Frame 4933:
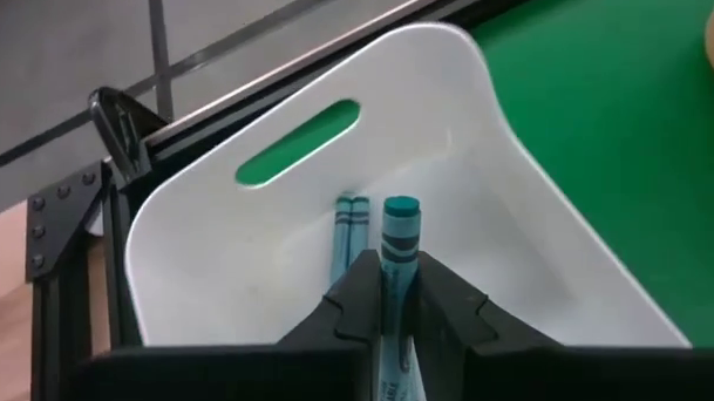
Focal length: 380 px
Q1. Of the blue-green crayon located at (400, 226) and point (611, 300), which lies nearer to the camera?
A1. blue-green crayon located at (400, 226)

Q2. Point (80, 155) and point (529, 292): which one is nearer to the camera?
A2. point (529, 292)

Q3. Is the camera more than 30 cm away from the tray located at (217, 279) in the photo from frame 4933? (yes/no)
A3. No

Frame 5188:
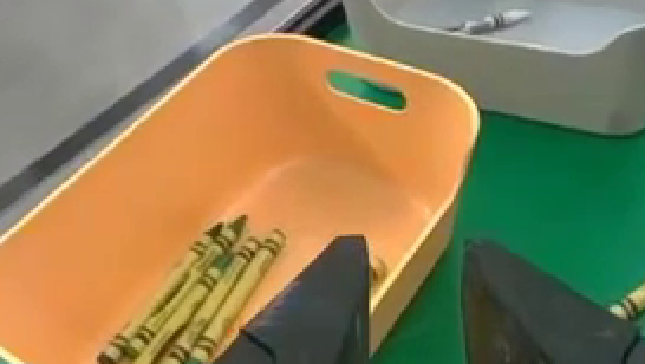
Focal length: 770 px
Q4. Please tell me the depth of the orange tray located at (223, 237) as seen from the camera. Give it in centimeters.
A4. 39.5

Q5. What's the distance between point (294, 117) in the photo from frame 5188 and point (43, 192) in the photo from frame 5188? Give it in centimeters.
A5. 142.7

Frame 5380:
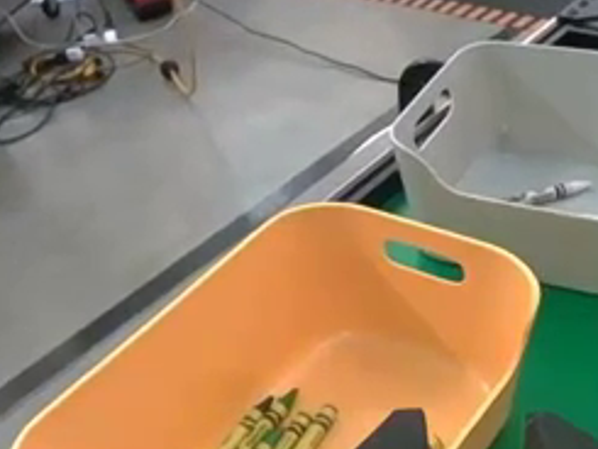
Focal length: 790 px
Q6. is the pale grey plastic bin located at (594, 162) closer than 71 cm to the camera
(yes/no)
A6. Yes

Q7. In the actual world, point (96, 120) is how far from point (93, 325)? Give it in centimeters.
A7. 102.8

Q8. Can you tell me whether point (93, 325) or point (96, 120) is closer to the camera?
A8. point (93, 325)

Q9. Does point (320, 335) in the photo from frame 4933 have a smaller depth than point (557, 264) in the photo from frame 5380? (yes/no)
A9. Yes

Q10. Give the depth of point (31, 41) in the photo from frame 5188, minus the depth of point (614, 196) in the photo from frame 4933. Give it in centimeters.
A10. 199.5

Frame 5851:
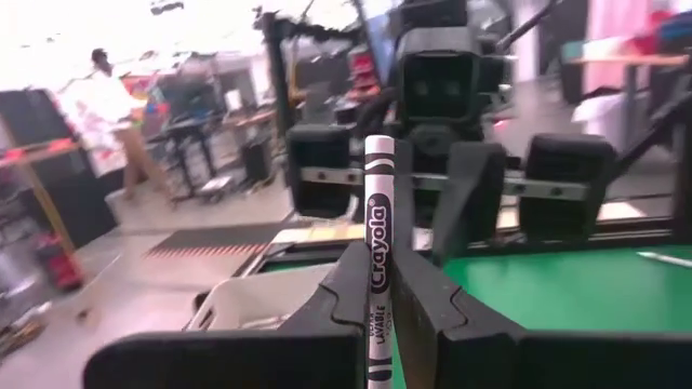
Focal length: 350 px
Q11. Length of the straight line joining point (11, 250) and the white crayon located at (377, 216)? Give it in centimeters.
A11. 399.7

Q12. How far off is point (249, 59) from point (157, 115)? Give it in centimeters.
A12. 134.6

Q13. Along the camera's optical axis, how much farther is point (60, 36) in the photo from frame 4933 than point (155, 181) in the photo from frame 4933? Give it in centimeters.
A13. 157.5

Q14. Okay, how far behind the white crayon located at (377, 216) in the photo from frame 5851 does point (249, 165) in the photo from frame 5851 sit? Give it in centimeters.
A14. 412.5

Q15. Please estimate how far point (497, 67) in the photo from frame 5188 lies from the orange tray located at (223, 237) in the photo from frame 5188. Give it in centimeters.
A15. 17.3

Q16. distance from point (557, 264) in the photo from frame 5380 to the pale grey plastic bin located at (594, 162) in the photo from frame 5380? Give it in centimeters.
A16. 12.5

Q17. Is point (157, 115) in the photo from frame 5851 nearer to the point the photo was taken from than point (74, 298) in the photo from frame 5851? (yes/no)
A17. No

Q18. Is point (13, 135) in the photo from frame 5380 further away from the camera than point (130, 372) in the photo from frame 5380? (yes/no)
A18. Yes

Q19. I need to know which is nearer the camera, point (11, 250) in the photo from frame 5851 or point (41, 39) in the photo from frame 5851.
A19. point (11, 250) in the photo from frame 5851

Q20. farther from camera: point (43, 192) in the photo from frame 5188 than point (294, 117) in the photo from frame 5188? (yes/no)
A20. Yes

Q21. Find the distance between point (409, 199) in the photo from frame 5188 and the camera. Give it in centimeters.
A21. 39.9

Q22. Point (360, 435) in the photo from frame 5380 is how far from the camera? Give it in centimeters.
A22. 37.4

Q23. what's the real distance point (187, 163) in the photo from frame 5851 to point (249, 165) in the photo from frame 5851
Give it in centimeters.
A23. 82.8

